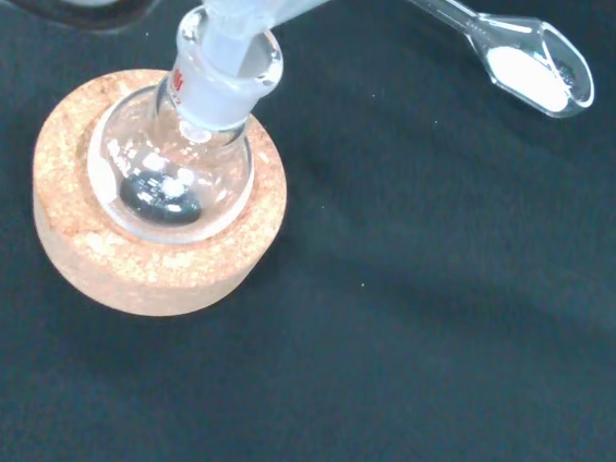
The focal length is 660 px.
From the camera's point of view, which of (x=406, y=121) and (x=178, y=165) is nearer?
(x=178, y=165)

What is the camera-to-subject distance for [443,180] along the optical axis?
293 millimetres

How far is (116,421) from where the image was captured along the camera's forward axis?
0.681 feet

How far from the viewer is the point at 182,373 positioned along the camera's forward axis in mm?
220

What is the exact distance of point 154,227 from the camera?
200mm

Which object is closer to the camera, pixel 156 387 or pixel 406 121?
pixel 156 387

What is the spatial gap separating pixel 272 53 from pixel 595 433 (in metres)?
0.208

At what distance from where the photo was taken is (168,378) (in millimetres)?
218

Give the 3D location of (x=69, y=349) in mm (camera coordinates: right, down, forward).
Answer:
(-74, 37, 211)

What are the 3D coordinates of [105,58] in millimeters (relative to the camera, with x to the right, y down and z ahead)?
(-76, -65, 256)

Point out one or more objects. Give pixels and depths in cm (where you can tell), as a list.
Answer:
- black cloth [433, 342]: 25.9 cm
- thick tan cork ring stand [151, 277]
- frosted white funnel stem [238, 31]
- little clear glass scoop [515, 52]
- small clear glass round-bottom flask [173, 178]

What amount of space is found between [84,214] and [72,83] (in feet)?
0.239

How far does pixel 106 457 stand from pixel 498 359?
0.153m

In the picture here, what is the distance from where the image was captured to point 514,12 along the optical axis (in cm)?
35.6

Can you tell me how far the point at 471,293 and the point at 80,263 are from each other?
0.510 feet

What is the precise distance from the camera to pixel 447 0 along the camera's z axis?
0.318 metres

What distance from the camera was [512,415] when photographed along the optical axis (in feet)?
0.848

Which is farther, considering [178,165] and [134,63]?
[134,63]
